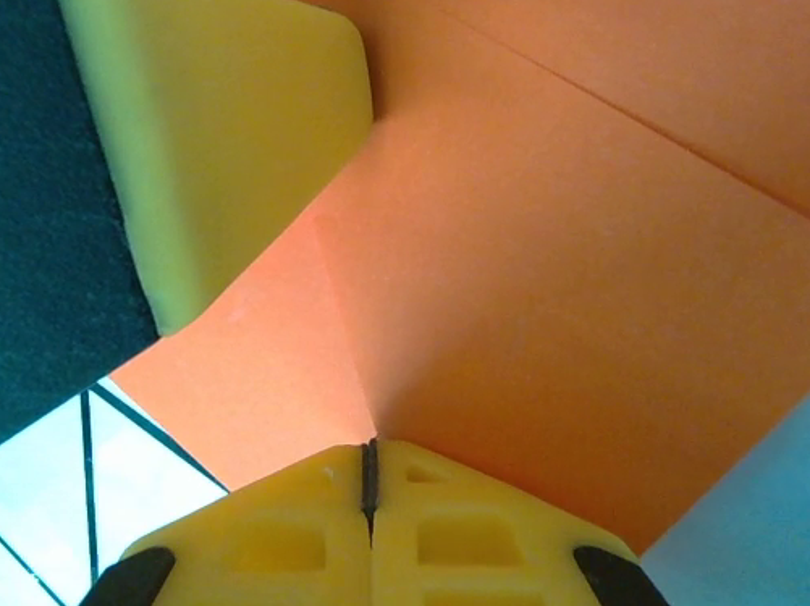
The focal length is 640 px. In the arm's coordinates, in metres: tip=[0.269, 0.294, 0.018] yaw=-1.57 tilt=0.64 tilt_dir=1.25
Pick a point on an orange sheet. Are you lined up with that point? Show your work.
Orange sheet: pixel (568, 301)
Going straight down, the gripper lands at: (398, 455)
Offset right in the image ≈ 0.025 m
Offset up in the image ≈ 0.030 m
Image right, in the arm's axes = (cos(yaw), sin(yaw)) = (cos(-1.57), sin(-1.57)) = (0.001, -1.000)
Image up, in the arm's axes = (-sin(yaw), cos(yaw)) = (1.000, 0.001)
Move = offset right × image right + offset up × image up = 0.025 × (0.001, -1.000) + 0.030 × (1.000, 0.001) = (0.030, -0.025) m
Target = tip + move = (0.269, 0.294) + (0.030, -0.025) = (0.299, 0.269) m
Length of the move = √(0.030² + (-0.025)²) = 0.039 m
Lined up (within 0.02 m)? 0.039 ≥ 0.02, so no
